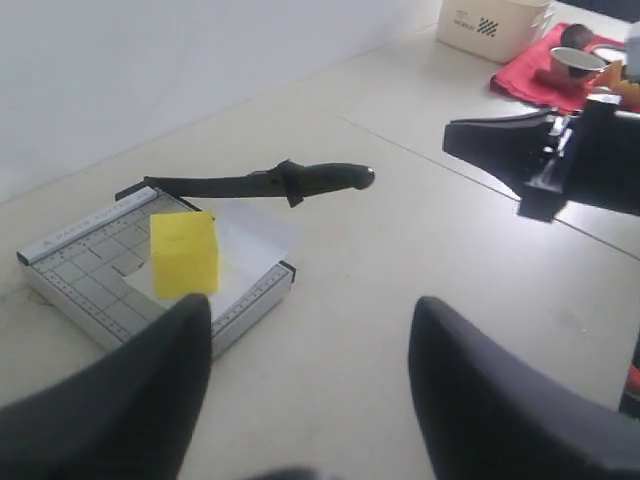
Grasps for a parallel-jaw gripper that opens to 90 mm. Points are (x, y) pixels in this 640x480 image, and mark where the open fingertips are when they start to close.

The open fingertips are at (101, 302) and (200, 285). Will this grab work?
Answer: No

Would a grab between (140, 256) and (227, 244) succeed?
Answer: Yes

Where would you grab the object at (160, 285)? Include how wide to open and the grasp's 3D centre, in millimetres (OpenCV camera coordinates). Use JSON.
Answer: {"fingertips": [[142, 258], [226, 250]], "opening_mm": 82, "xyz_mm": [-130, 36, 493]}

